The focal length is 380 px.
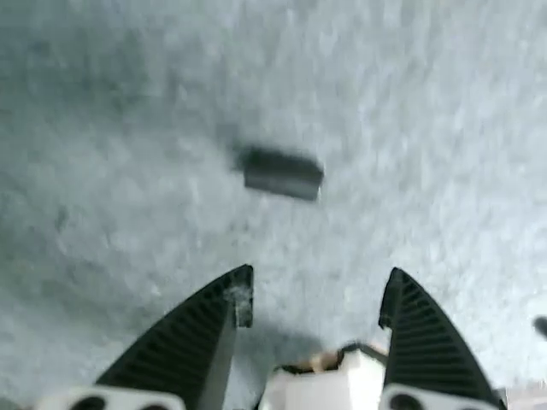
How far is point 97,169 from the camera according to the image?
0.18 meters

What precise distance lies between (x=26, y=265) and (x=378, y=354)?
0.711 feet

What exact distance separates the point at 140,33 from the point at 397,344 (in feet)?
0.46

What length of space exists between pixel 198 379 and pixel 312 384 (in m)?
0.18

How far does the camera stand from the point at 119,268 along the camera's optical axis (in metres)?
0.21

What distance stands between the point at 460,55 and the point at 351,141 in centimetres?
5.3

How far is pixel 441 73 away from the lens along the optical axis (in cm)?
15.5

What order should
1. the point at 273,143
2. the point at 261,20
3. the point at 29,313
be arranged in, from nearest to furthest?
1. the point at 261,20
2. the point at 273,143
3. the point at 29,313

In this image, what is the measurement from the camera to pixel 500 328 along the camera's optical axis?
23.9 cm

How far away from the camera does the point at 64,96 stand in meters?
0.16

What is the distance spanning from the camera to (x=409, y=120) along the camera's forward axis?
16.6cm

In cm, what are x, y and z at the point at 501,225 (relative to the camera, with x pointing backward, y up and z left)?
(-19.6, -1.0, -11.0)

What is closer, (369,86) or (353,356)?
(369,86)

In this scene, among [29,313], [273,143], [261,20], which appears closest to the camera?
[261,20]

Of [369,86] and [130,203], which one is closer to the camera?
[369,86]

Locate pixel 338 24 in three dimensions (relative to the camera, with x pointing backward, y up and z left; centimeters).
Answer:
(-14.6, 6.8, -2.1)

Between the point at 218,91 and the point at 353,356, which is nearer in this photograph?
the point at 218,91

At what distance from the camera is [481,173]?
0.18m

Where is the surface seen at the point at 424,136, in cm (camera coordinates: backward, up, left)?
(-17.0, 3.1, -6.2)

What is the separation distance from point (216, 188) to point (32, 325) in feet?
0.52

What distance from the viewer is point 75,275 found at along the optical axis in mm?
215

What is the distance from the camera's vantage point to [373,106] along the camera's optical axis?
0.534 feet

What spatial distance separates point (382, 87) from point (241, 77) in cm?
5.8
